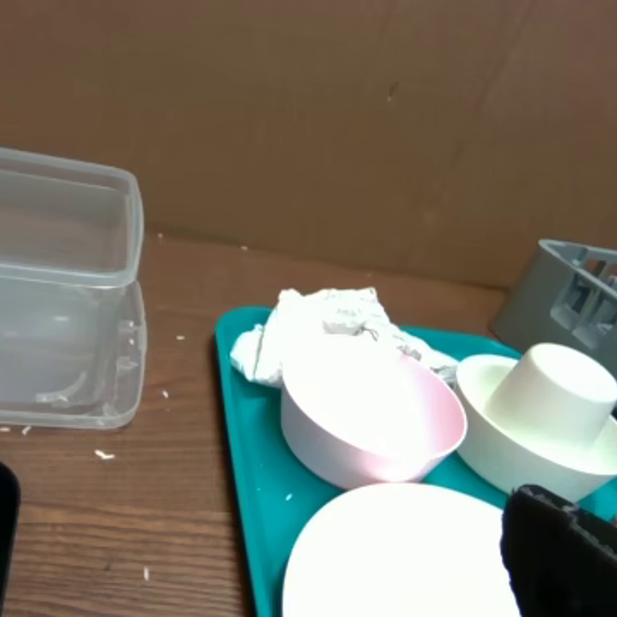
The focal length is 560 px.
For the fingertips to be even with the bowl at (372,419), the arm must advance 0.234m.
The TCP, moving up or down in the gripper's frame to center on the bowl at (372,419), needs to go 0.159m down.
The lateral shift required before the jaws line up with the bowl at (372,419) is 0.090m to the right.
